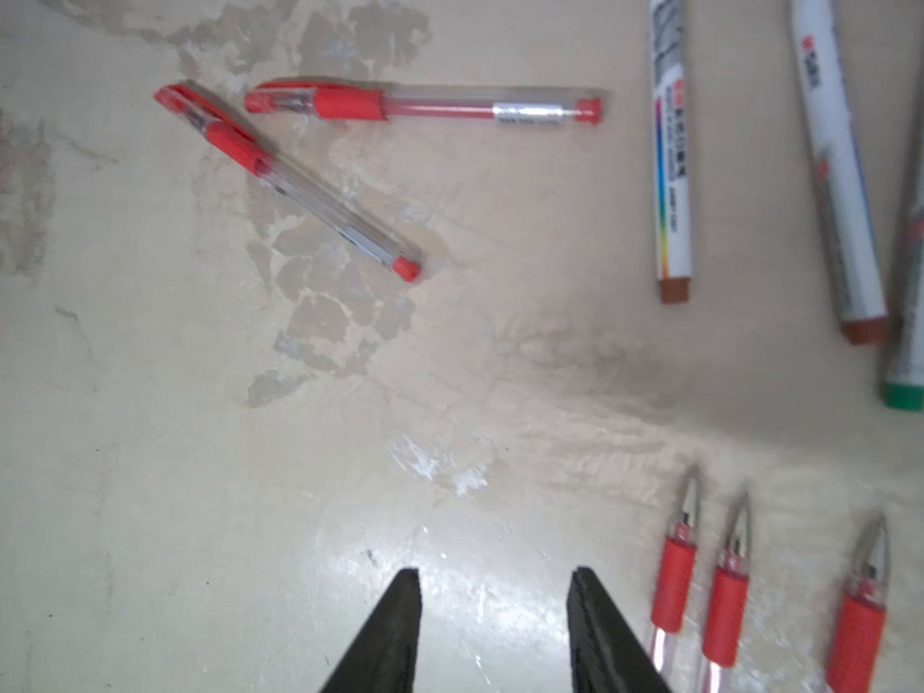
Given the red pen at pixel (x=679, y=554) and the red-grip pen at pixel (x=866, y=588), the closer one to the gripper is the red pen.
